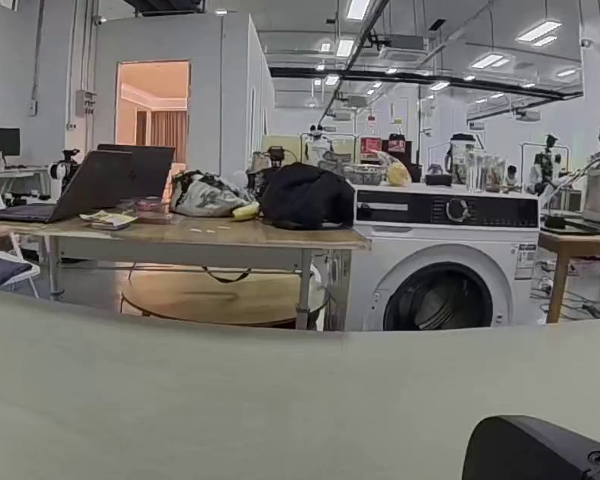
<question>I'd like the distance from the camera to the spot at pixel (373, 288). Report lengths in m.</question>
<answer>Approximately 1.23m</answer>
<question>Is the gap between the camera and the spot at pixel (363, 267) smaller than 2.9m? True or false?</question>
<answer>True</answer>
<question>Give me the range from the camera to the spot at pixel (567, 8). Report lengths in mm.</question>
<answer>Approximately 5779mm</answer>
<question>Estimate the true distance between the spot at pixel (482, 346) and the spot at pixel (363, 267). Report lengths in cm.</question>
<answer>Approximately 45cm</answer>
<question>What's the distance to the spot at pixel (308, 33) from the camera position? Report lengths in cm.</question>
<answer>Approximately 745cm</answer>
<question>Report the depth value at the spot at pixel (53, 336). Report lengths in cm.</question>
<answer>Approximately 69cm</answer>
